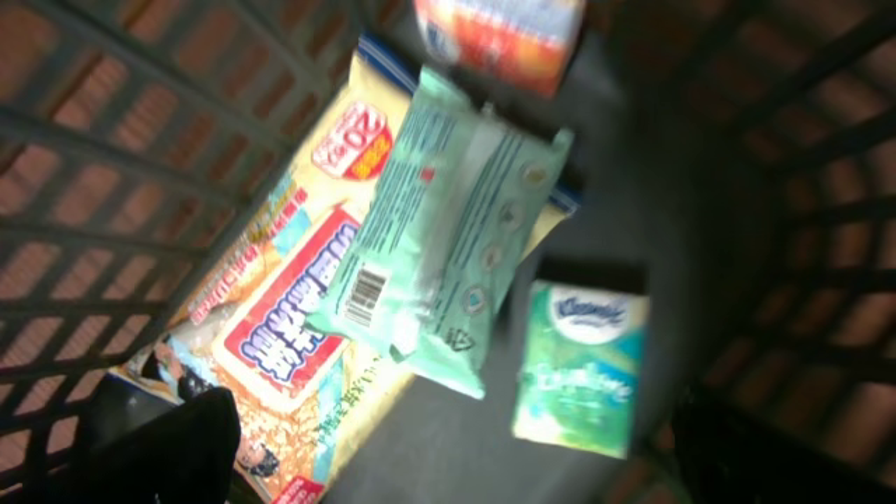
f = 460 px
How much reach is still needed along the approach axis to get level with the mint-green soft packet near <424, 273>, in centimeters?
I'd say 9.3 cm.

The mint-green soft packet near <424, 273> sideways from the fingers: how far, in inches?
It's 0.4 in to the left.

